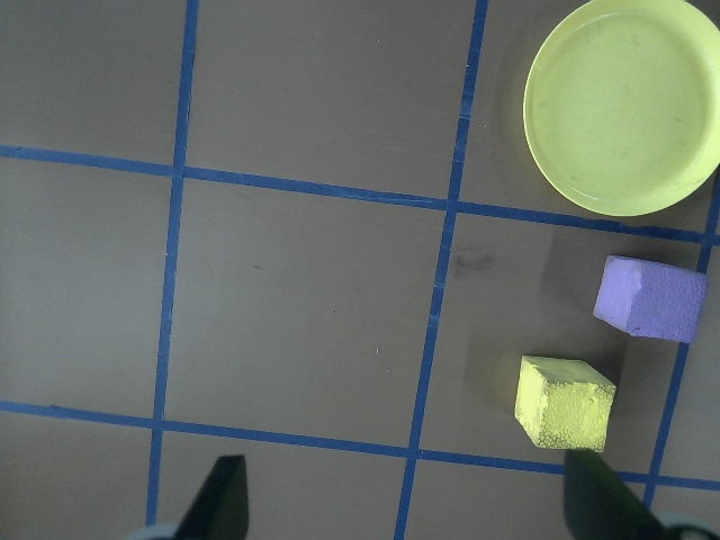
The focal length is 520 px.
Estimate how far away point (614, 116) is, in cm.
45.0
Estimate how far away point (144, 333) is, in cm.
47.6
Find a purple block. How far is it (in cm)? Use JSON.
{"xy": [648, 298], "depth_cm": 41.6}
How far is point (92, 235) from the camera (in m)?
0.461
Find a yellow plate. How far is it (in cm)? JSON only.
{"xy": [621, 113], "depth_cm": 44.9}
